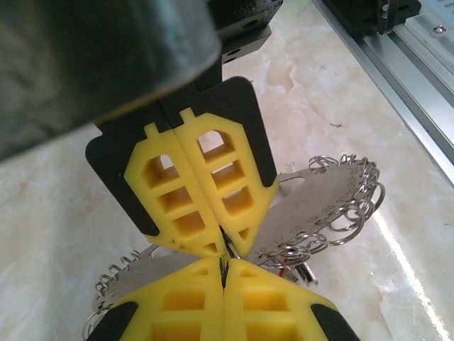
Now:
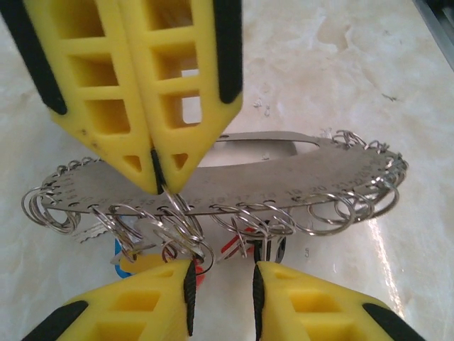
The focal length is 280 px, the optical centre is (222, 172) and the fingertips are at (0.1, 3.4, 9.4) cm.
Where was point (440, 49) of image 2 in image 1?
[367, 74]
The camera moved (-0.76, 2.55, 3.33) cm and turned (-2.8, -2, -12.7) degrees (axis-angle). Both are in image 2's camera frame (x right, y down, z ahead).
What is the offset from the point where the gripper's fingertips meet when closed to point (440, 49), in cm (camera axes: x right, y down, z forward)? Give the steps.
Same point in image 1: (367, 74)
Lens distortion: small
Without the rotation = (367, 74) rotated by (2.8, 2, 12.7) degrees = (402, 93)
Parallax in y = 93 − 49 = 44 px
Pixels from centre = 93 − 172 = -79 px
Depth = (focal length × move down − pixels from centre × move ahead) / parallax = (280 × 2.55 − (-79) × 3.33) / 44 = (714 − (-263.07)) / 44 = 977.07 / 44 = 22.2 cm
Right of the camera ≈ 17.5 cm
Down from the camera ≈ -9.9 cm
Offset = (right, down, depth) − fingertips = (17.5, -9.9, 22.2) − (0.1, 3.4, 9.4) = (17.4, -13.3, 12.8) cm
Would the fingertips close on that exact spot? no
